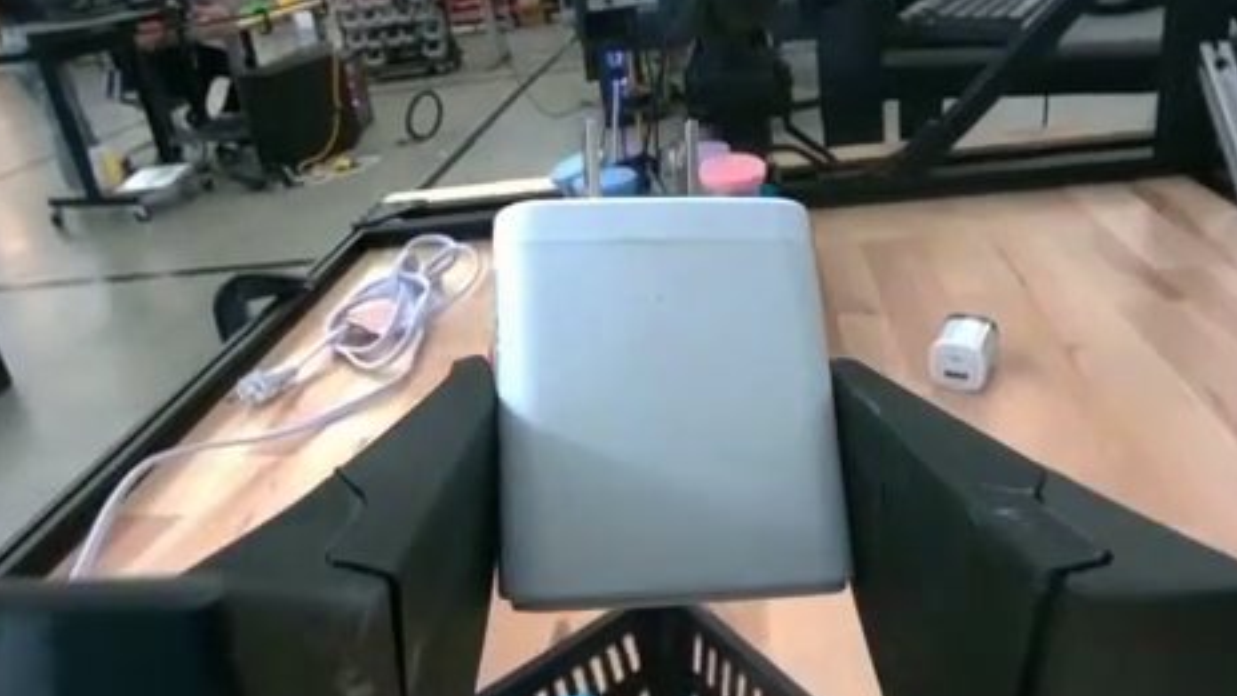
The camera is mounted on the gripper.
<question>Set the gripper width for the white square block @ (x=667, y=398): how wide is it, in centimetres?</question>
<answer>4 cm</answer>
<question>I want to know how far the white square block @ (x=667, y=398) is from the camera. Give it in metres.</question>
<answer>0.09 m</answer>
